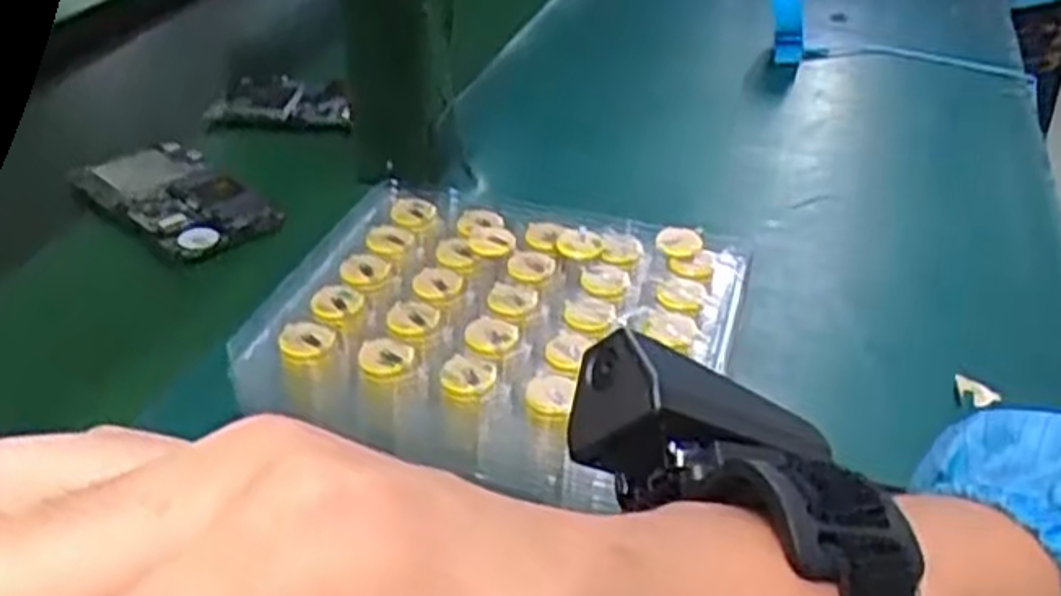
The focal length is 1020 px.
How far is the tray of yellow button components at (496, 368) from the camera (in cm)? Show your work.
Opposite edges: (276, 289), (726, 368)
Real size ≈ 18.1 cm
Apparent size = √((726 − 276)² + (368 − 289)²) = 457 px
Depth = focal length × real size ÷ apparent size = 1020 × 18.1 ÷ 457 = 40.4 cm
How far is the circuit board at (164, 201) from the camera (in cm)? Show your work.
Opposite edges: (70, 177), (283, 220)
Real size ≈ 11.6 cm
Apparent size = √((283 − 70)² + (220 − 177)²) = 217 px
Depth = focal length × real size ÷ apparent size = 1020 × 11.6 ÷ 217 = 54.5 cm
